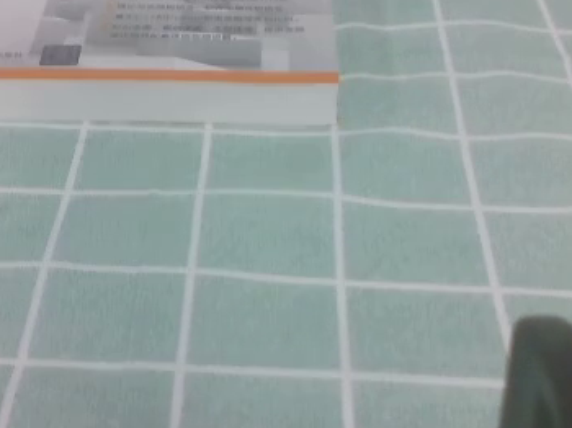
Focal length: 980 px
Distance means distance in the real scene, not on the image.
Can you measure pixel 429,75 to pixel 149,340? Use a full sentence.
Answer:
The real-world distance between pixel 429,75 and pixel 149,340 is approximately 7.0 inches.
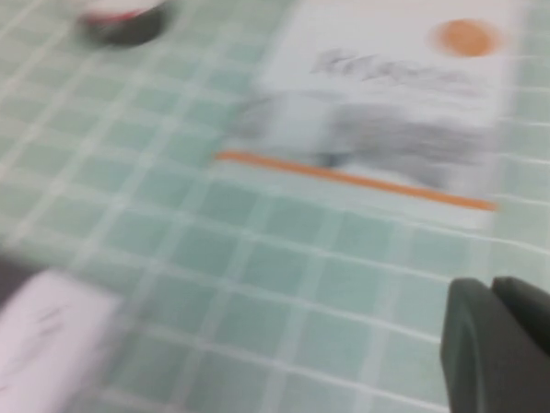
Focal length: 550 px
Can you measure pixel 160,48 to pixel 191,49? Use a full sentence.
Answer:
The real-world distance between pixel 160,48 and pixel 191,49 is approximately 1.1 inches.
